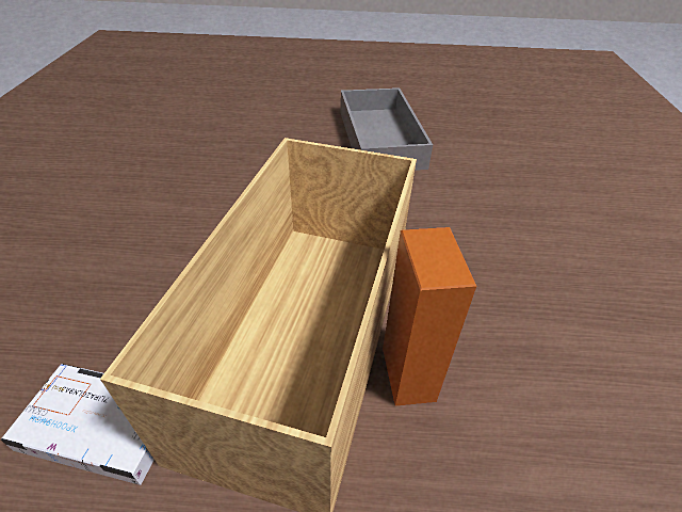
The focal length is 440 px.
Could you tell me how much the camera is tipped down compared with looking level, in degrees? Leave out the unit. 44
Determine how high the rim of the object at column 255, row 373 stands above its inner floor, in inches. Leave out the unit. 4
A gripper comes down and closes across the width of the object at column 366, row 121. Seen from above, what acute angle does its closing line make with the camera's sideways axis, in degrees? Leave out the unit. 9
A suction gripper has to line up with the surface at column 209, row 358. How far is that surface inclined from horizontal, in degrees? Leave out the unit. 90
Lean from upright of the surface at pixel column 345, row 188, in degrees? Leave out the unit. 0
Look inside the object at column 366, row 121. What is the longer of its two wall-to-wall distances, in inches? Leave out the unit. 5
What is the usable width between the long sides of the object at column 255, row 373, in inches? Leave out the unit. 4
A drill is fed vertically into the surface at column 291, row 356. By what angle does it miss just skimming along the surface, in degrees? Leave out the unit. 90
